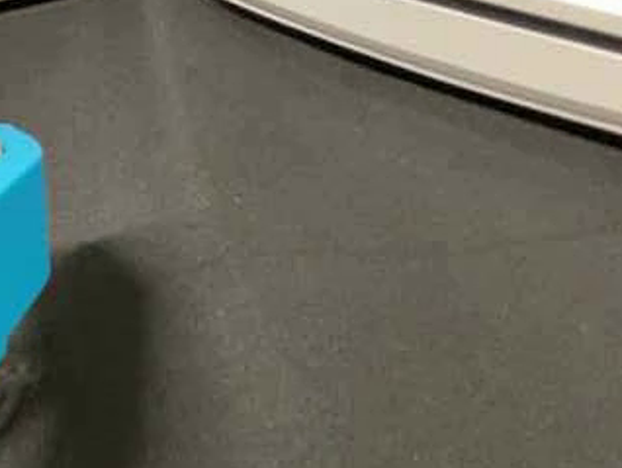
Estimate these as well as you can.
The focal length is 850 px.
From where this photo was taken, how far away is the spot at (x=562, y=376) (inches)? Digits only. 7.2
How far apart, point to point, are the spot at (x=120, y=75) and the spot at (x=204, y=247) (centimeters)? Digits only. 9.2
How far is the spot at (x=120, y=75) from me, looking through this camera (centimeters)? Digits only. 27.8
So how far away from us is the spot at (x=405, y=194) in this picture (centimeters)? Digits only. 22.9
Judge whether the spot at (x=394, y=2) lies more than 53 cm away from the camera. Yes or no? No.
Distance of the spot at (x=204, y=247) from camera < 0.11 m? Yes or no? No.
